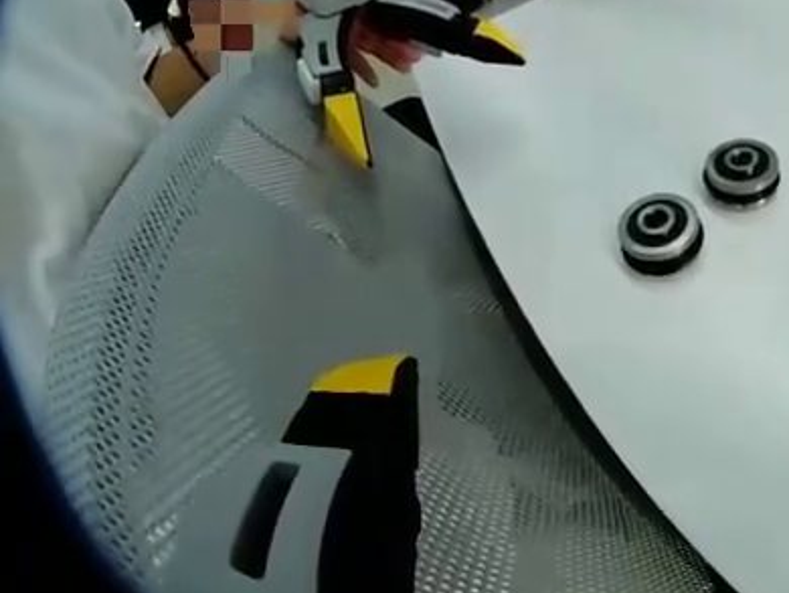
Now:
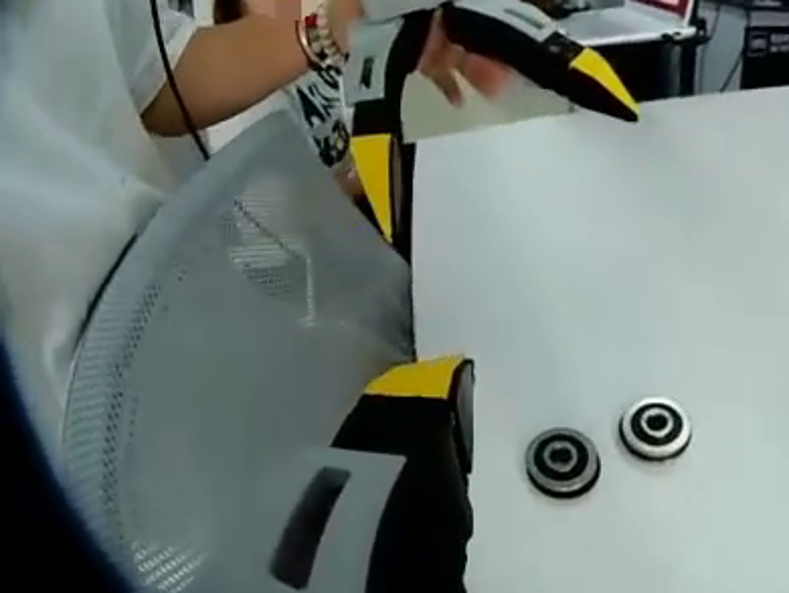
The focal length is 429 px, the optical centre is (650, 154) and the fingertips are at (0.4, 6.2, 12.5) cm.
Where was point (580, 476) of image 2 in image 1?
[679, 239]
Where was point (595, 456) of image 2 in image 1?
[693, 212]
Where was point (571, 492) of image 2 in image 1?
[671, 261]
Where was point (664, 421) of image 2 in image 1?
[750, 157]
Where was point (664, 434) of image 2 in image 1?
[752, 168]
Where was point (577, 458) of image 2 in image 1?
[674, 218]
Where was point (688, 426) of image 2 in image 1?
[775, 162]
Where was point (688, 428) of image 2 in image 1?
[775, 164]
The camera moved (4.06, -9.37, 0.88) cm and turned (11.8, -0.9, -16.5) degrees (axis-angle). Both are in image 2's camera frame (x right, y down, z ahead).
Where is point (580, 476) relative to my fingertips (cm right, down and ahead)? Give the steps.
In image 1: (679, 239)
Lens distortion: too large to triangulate
Estimated depth: about 18.6 cm
Right of the camera: about -3.9 cm
Down from the camera: about 17.8 cm
Offset = (right, down, depth) - fingertips = (-3.9, 17.8, 18.6) - (0.4, 6.2, 12.5) = (-4.3, 11.6, 6.1) cm
Would the fingertips close on that exact spot? no
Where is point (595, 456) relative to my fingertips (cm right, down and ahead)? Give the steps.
In image 1: (693, 212)
Lens distortion: too large to triangulate
Estimated depth: about 19.9 cm
Right of the camera: about -3.1 cm
Down from the camera: about 17.2 cm
Offset = (right, down, depth) - fingertips = (-3.1, 17.2, 19.9) - (0.4, 6.2, 12.5) = (-3.5, 11.0, 7.4) cm
Would the fingertips close on that exact spot? no
